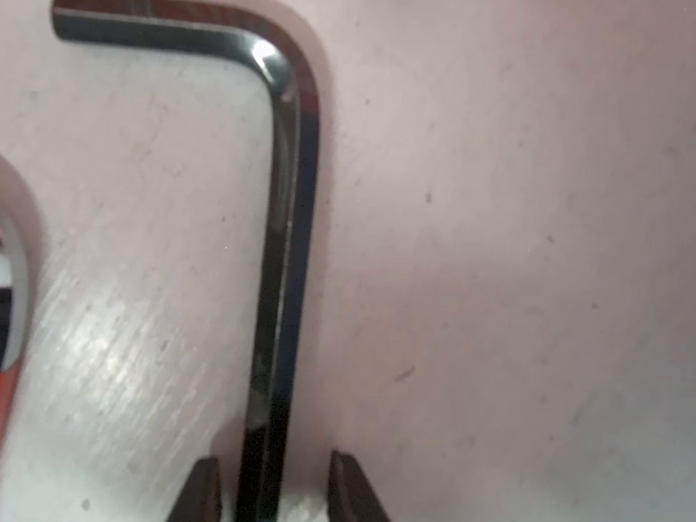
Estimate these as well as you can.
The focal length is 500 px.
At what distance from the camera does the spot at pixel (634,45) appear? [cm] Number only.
9.0
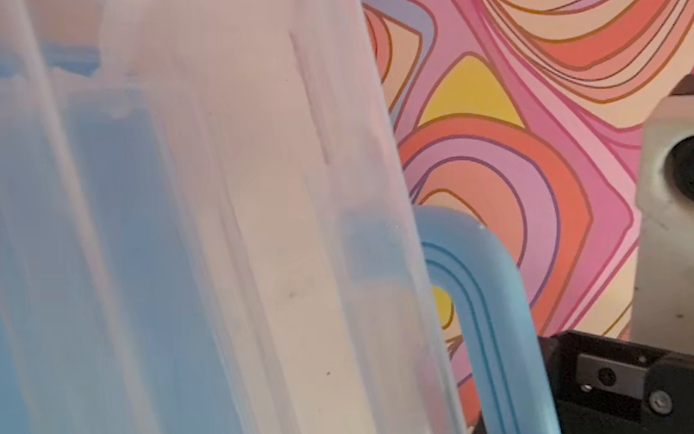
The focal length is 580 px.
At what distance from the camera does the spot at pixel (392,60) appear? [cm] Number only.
66.2
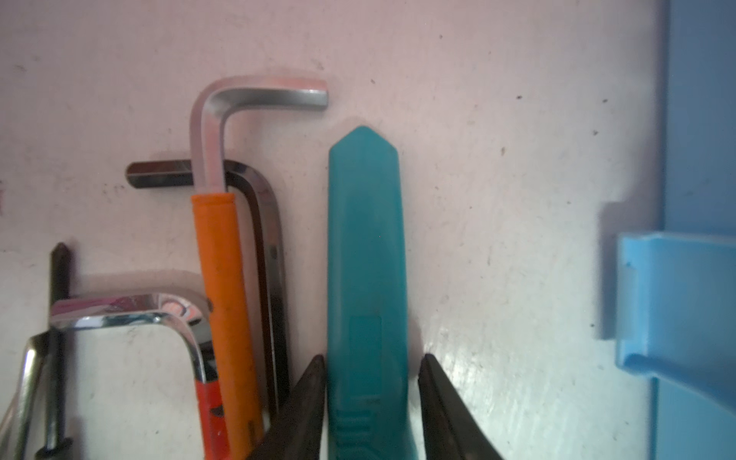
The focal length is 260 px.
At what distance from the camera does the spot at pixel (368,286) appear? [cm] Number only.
8.3
